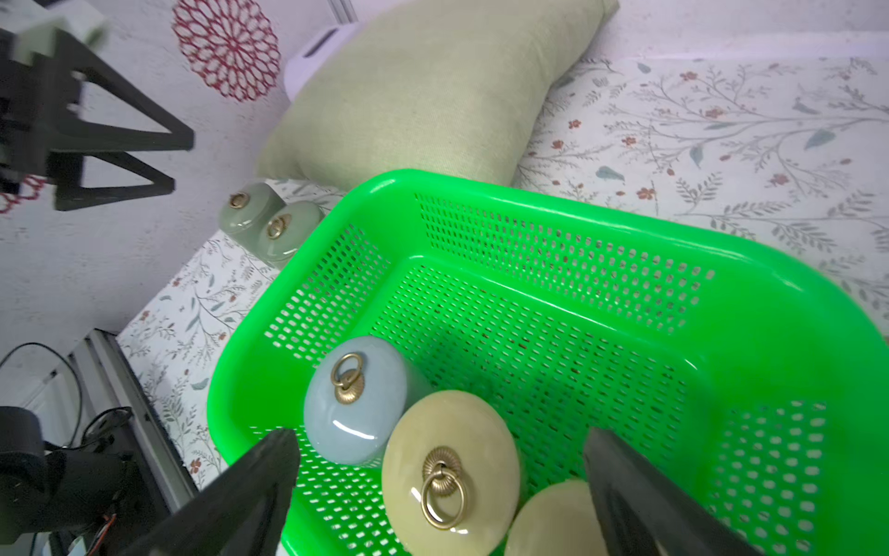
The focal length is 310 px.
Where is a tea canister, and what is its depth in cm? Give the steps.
Position in the image: (452, 470)
Edge pixels: (382, 473), (520, 473)
Apparent size = 520 − 382 = 138 px
Physical size ≈ 7.9 cm
Distance from the camera = focal length × physical size ÷ apparent size = 310 × 7.9 ÷ 138 = 17.7 cm
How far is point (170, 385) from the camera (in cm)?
40.7
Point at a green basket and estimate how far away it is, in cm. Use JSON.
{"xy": [653, 329], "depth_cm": 24.7}
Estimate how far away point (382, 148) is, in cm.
34.1
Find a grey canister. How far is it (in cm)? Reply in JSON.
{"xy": [251, 207], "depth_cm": 39.6}
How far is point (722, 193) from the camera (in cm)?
30.5
